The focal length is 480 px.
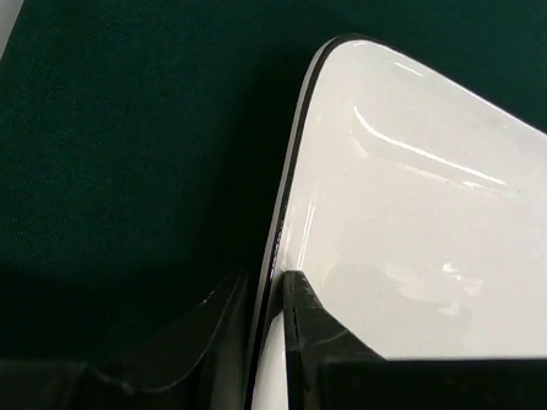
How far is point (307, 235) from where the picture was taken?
158 mm

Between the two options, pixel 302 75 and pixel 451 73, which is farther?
pixel 451 73

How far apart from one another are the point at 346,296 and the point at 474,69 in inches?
5.01

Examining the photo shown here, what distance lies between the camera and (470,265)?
0.639ft

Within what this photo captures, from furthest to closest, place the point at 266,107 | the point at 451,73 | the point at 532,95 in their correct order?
1. the point at 532,95
2. the point at 451,73
3. the point at 266,107

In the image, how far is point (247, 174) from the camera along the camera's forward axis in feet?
0.562

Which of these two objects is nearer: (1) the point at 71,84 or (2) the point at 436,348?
(1) the point at 71,84

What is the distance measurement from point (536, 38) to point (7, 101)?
0.239 meters

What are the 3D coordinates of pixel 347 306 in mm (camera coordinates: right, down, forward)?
(27, 36, 169)

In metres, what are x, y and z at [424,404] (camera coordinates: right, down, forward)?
(0.010, 0.013, 0.031)

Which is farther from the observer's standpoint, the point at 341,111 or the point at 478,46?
the point at 478,46

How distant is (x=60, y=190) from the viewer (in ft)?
0.466

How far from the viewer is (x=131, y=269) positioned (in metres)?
0.153

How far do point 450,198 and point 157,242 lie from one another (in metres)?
0.113

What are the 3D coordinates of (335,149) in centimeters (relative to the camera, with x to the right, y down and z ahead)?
(2.1, -1.8, 16.0)

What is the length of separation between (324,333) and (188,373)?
32 millimetres

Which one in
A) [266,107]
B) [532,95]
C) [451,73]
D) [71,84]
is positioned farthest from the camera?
[532,95]

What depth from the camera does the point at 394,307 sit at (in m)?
0.178

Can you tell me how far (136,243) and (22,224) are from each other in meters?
0.033

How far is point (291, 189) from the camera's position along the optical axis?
149mm

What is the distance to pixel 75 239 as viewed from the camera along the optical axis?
145 mm

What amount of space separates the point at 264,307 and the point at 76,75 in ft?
0.285

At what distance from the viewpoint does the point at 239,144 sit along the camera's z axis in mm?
170
